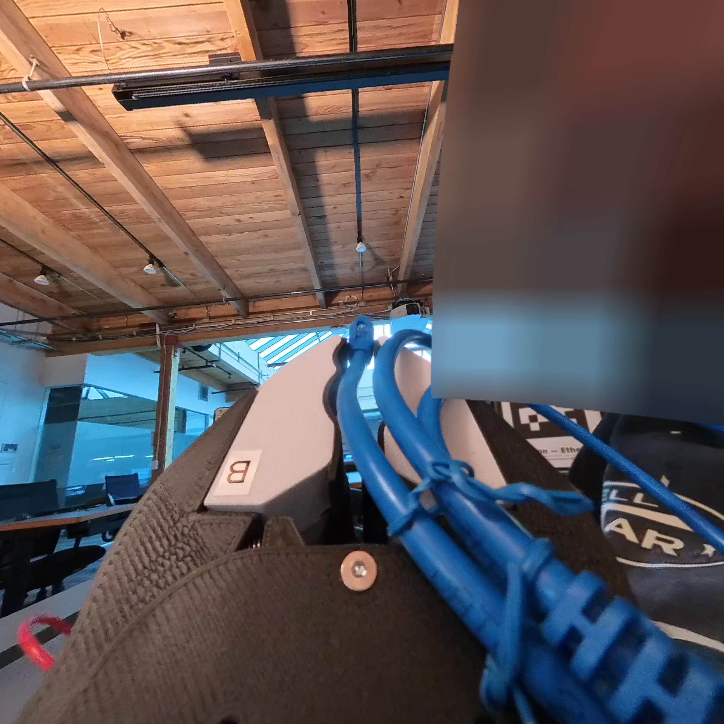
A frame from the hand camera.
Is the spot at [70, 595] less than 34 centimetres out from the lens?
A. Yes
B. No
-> B. No
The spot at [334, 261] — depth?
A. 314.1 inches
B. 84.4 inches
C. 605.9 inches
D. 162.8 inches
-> D. 162.8 inches
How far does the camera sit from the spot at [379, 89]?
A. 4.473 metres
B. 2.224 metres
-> B. 2.224 metres
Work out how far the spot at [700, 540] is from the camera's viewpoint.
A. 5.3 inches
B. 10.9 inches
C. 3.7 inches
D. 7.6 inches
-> D. 7.6 inches
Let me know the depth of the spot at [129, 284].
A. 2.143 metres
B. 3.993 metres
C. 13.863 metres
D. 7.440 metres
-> B. 3.993 metres
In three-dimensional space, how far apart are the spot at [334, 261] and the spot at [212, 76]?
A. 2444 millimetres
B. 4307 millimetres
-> A. 2444 millimetres
